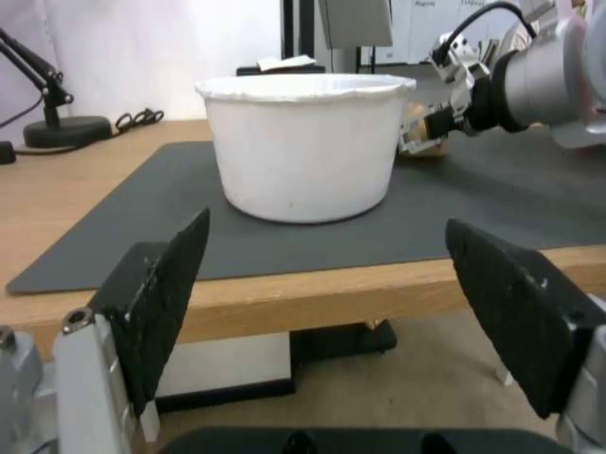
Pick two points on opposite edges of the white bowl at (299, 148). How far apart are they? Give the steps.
Real span ≈ 18.3 cm
Endpoints: (214, 148), (395, 148)
Span in the image = 395 − 214 = 181 px
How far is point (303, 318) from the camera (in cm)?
24.5
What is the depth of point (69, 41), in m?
0.730
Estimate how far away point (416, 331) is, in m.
1.364
